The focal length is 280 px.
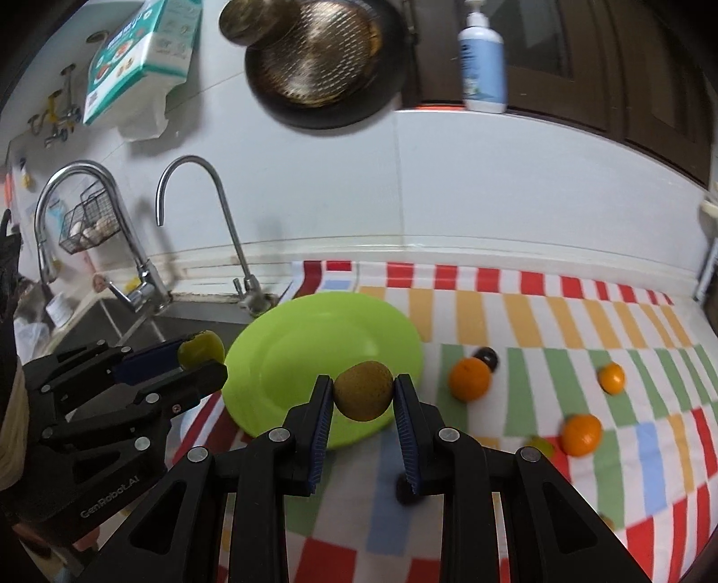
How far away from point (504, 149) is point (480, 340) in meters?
0.26

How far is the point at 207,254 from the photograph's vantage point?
49.4 cm

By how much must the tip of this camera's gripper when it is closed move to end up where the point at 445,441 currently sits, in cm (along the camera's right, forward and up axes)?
(2.3, -5.6, -0.3)

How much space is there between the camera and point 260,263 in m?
0.47

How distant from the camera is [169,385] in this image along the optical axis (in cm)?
10.5

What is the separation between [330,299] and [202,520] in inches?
13.01

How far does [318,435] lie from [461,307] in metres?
0.31

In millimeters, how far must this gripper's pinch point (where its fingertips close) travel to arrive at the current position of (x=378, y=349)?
175

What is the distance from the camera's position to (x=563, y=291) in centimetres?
34.9

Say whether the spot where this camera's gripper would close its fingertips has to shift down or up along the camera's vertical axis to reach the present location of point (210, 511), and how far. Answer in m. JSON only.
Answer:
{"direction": "down", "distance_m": 0.017}

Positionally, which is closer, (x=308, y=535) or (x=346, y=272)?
(x=308, y=535)

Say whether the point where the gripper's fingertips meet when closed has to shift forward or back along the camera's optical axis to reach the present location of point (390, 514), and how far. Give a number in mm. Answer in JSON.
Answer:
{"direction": "forward", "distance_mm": 39}

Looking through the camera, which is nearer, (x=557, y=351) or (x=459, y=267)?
(x=557, y=351)

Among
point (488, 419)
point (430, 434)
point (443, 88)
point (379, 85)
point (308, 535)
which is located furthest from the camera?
point (443, 88)

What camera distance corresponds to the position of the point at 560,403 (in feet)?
0.71

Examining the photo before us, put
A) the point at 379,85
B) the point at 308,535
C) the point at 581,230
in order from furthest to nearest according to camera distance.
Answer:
the point at 581,230 → the point at 379,85 → the point at 308,535

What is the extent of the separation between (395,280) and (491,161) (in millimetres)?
227

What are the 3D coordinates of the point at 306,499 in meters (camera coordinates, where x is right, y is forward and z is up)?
(-0.046, 0.182, -0.154)

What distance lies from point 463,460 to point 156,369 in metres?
0.17

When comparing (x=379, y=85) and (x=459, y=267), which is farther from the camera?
(x=459, y=267)

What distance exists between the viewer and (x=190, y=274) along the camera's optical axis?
0.52m

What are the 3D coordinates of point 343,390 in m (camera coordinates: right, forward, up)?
(-0.008, 0.113, -0.035)

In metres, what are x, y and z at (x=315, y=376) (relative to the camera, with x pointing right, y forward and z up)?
(-0.051, 0.285, -0.071)

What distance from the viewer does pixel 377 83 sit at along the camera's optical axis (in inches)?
9.63

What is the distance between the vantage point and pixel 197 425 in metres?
0.24

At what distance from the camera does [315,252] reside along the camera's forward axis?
1.425 feet

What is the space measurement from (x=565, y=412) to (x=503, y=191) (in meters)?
0.29
